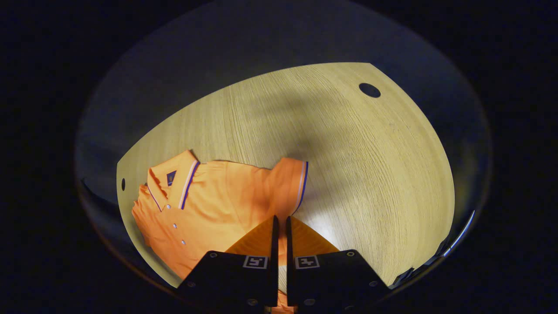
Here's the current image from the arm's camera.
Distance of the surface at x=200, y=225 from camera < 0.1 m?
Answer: no
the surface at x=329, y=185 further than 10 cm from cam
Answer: yes
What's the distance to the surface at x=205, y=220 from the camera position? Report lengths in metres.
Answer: 0.191 m
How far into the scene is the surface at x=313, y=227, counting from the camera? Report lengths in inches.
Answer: 6.7 in
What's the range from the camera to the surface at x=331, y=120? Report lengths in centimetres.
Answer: 21.7 cm
